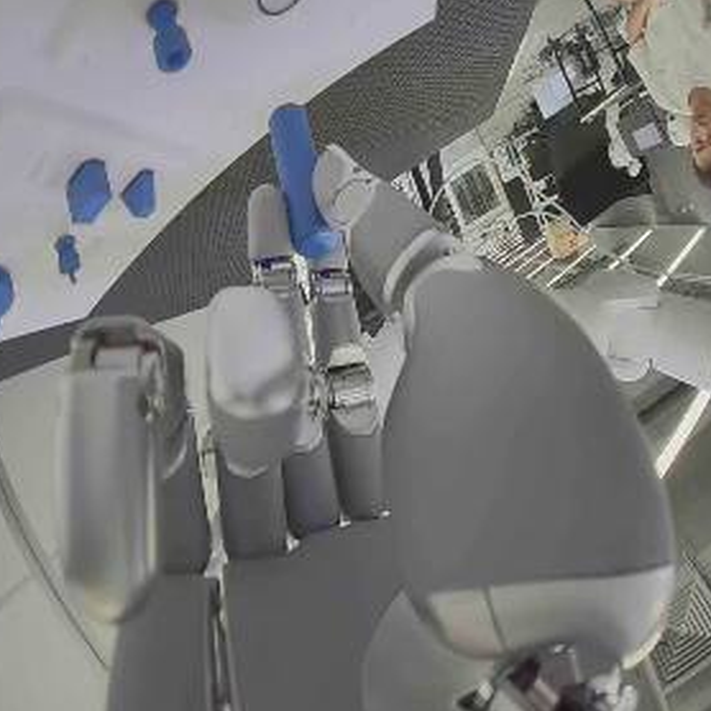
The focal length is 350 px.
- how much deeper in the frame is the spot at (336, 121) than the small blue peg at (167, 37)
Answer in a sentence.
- The distance from the camera to the spot at (336, 121) exceeds that to the small blue peg at (167, 37) by 17.9 cm.
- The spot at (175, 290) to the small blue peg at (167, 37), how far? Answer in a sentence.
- In the real scene, the spot at (175, 290) and the small blue peg at (167, 37) are separated by 42.0 cm, point to point.
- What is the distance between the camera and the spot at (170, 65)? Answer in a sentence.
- Seen from the camera, the spot at (170, 65) lies at a depth of 9.7 cm.
